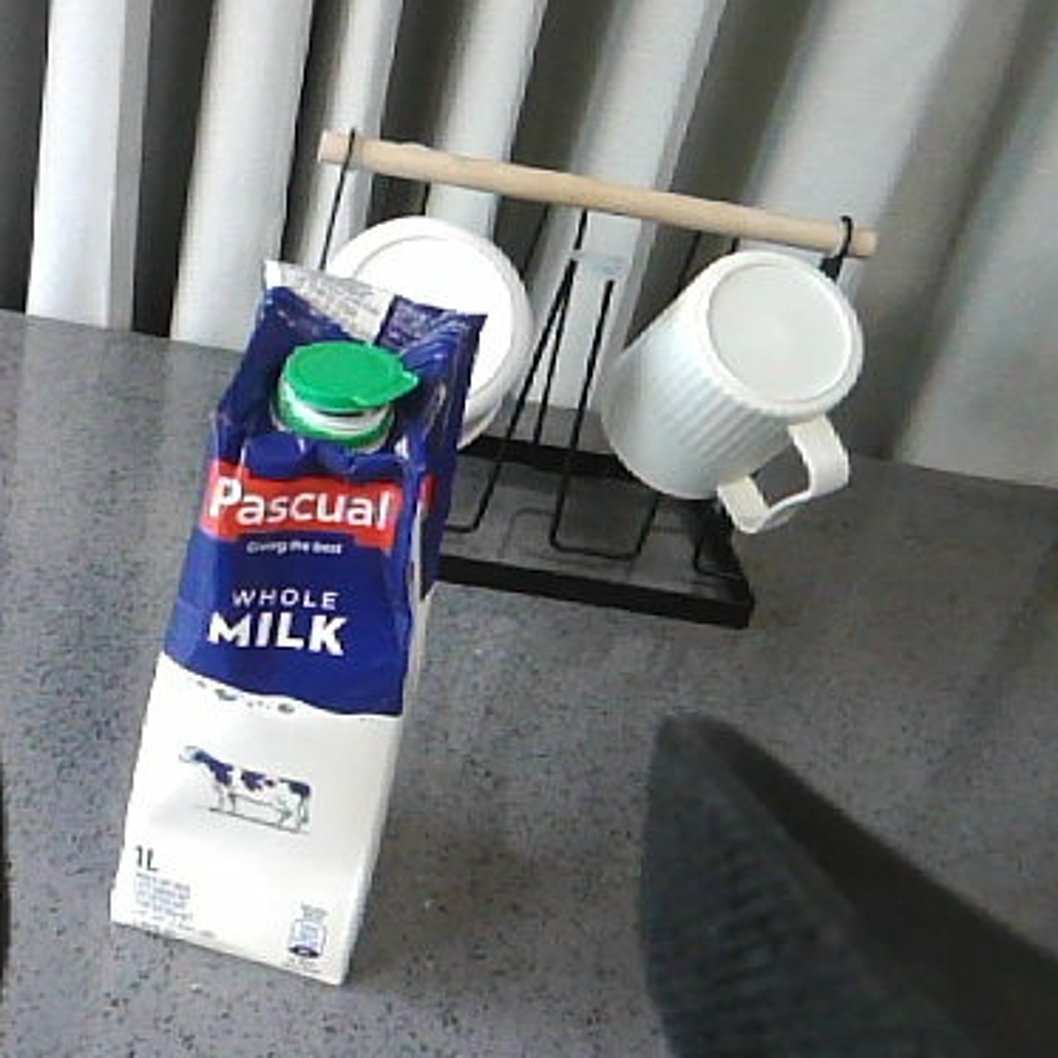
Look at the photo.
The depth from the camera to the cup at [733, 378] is 22.1 inches.
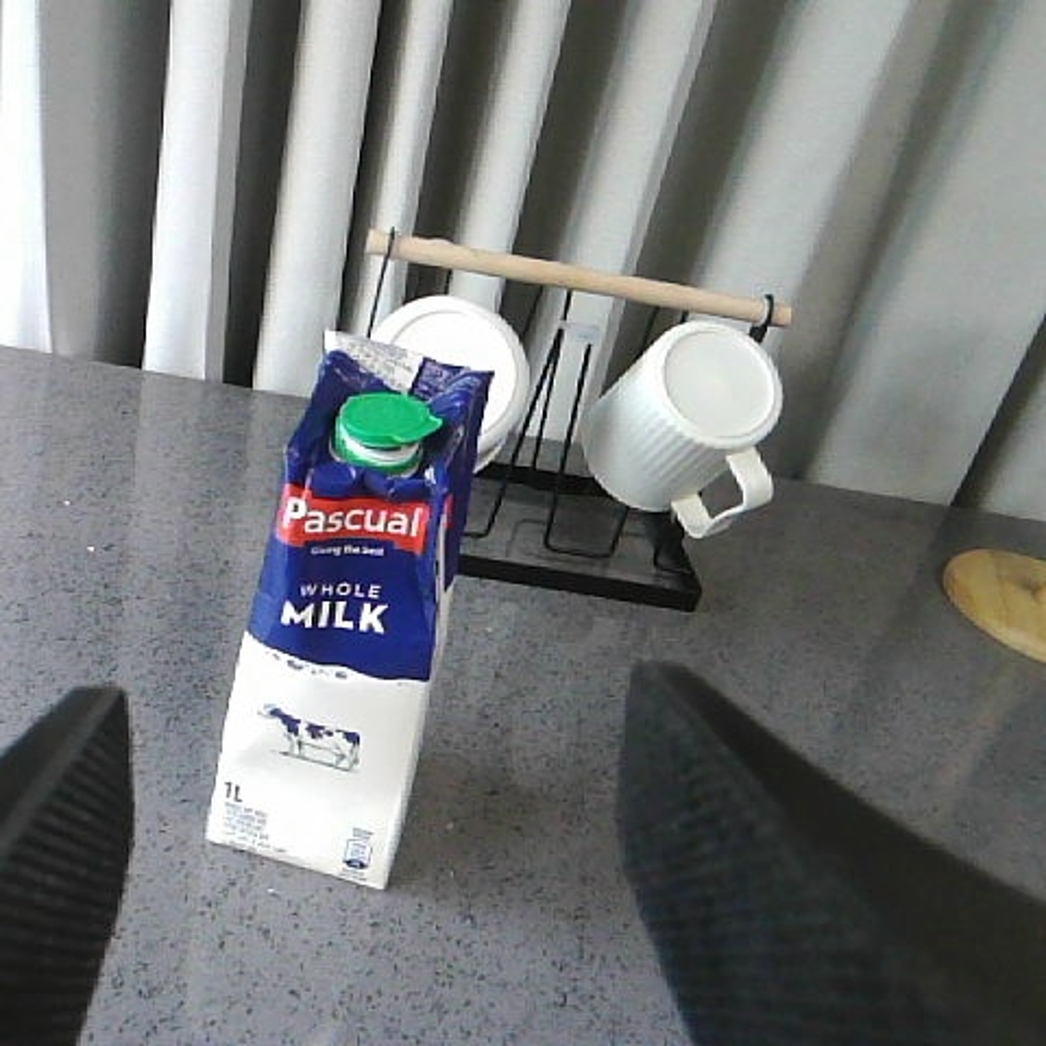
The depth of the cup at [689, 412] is 22.3 inches.
